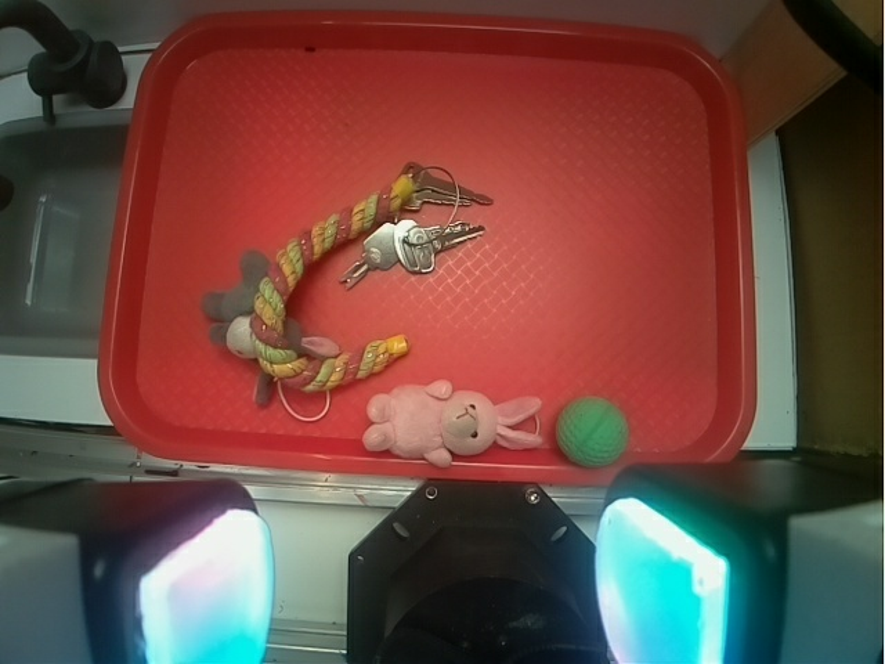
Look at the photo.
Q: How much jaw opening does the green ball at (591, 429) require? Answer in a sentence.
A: The green ball at (591, 429) has a width of 4.1 centimeters.
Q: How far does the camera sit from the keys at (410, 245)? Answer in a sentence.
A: The depth at the keys at (410, 245) is 29.4 centimeters.
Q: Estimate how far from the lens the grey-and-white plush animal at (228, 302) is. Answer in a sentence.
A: Relative to the camera, the grey-and-white plush animal at (228, 302) sits at a depth of 26.6 centimeters.
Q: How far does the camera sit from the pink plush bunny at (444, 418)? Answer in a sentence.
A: From the look of it, the pink plush bunny at (444, 418) is 26.6 centimeters from the camera.
